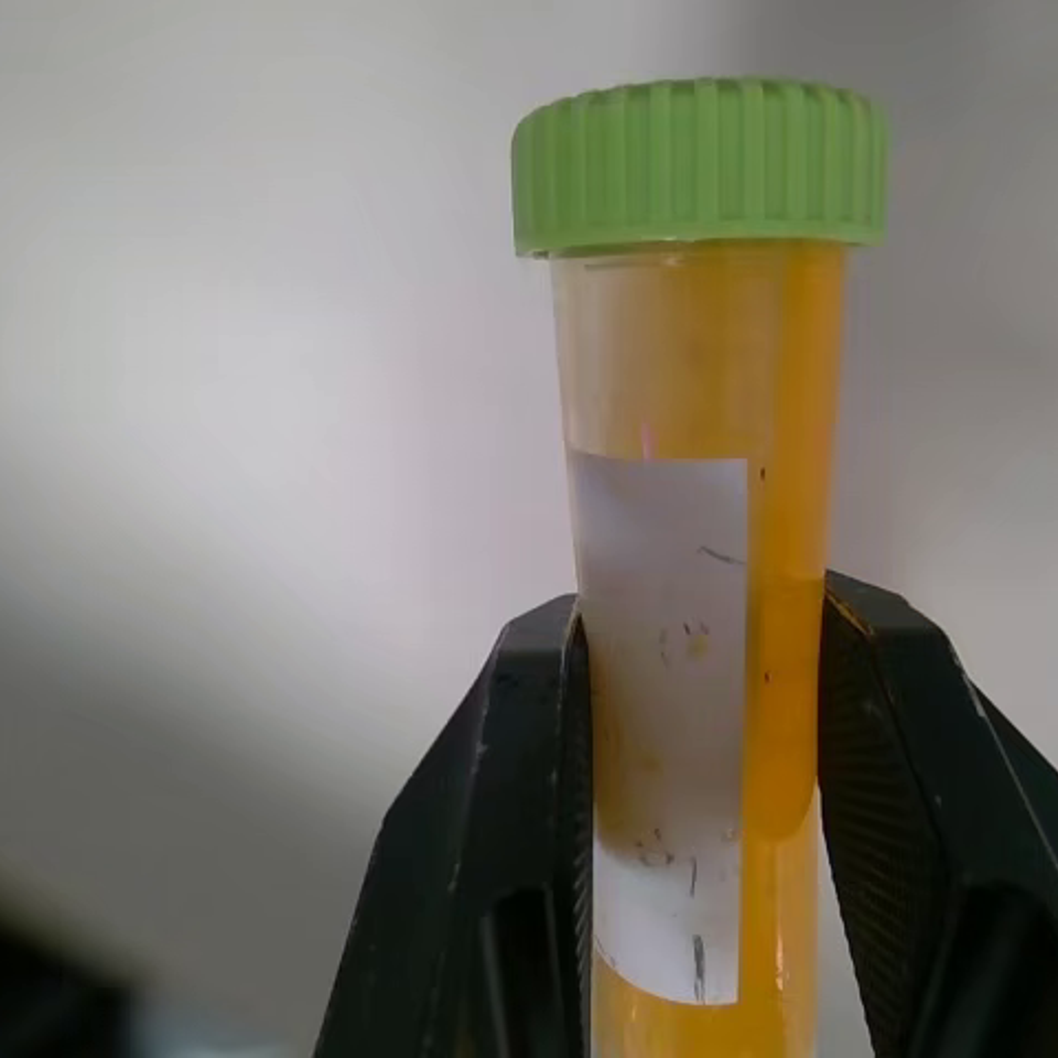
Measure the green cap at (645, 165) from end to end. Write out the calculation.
Physical size ≈ 3.1 cm
Edges: (512, 169), (884, 158)
Apparent size = √((884 - 512)² + (169 - 158)²) = 372 px
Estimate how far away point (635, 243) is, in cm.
6.7
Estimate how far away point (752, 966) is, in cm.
8.9
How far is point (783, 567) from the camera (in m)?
0.08
